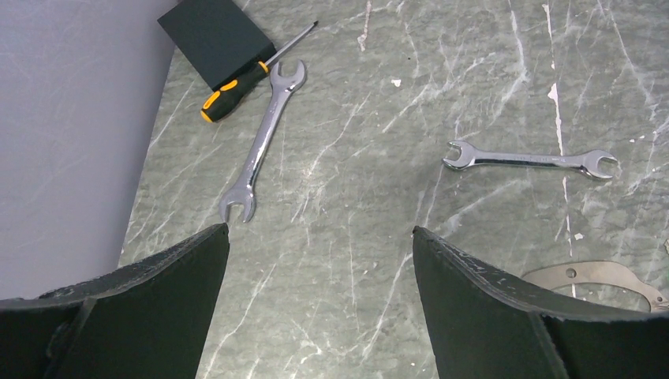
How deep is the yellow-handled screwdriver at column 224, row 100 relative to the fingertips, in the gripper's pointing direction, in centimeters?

27.4 cm

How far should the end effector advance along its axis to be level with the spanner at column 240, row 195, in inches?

6.7 in

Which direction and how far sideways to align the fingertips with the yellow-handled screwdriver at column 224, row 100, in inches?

left by 5.2 in

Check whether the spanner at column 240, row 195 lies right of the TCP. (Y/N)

N

